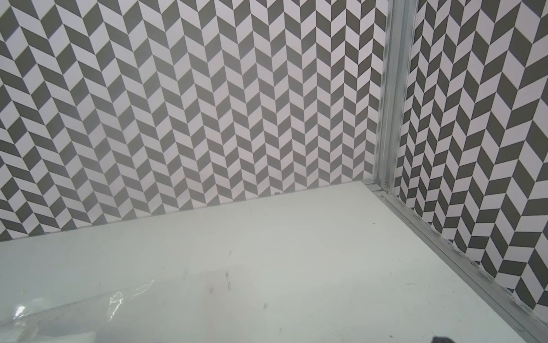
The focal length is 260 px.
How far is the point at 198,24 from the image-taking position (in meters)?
0.393

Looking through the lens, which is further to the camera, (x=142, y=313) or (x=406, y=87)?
(x=406, y=87)

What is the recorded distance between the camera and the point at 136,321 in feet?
0.833

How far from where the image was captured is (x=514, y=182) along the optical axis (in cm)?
30.1

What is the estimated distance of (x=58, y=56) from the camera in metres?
0.368

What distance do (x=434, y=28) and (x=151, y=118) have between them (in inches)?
17.21

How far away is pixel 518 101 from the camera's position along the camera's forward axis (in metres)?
0.292

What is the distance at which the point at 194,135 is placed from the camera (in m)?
0.446

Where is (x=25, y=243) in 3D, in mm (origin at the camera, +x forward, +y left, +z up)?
(416, 413, -112)

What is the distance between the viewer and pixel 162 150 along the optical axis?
1.454ft

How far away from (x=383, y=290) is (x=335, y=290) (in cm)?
5.1

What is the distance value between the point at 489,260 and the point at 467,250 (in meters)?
0.031

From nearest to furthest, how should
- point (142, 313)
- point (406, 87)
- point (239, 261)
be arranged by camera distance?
point (142, 313) → point (239, 261) → point (406, 87)

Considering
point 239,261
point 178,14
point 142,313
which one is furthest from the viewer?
point 178,14

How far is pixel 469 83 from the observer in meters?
0.346

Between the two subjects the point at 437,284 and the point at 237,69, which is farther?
the point at 237,69

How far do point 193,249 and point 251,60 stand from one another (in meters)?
0.283

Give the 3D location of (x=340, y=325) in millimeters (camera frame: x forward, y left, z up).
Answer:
(236, -63, -136)

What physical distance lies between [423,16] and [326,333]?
0.430 metres

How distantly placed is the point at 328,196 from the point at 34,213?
0.503 meters

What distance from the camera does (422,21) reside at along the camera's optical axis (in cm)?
41.3

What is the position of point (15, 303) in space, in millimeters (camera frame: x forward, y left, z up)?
(291, 306, -146)
